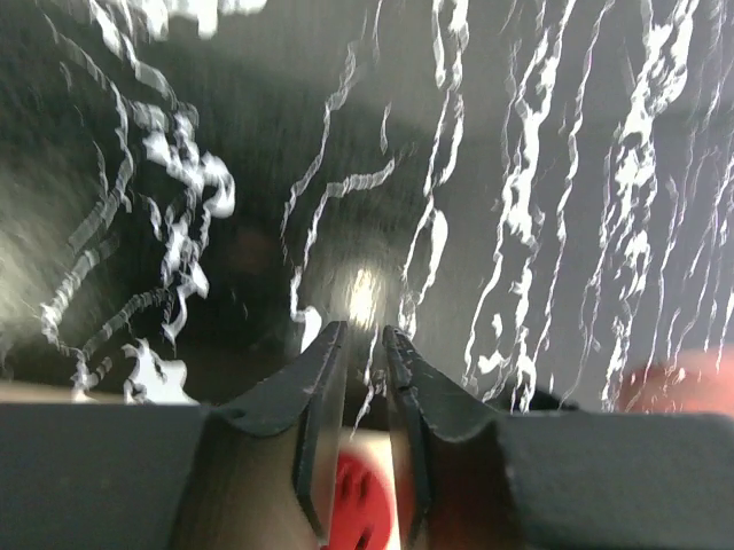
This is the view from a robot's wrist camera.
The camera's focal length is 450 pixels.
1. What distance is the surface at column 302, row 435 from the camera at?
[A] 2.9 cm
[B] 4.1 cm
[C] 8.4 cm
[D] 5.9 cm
[C]
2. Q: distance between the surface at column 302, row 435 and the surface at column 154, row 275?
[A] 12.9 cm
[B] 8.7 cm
[B]
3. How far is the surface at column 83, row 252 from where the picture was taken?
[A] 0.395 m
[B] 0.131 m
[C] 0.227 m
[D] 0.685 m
[B]
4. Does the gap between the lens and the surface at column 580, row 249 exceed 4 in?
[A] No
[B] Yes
[B]
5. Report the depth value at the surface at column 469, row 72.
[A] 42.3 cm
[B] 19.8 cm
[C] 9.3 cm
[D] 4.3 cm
[B]
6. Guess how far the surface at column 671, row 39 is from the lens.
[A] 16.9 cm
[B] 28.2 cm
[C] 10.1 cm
[B]
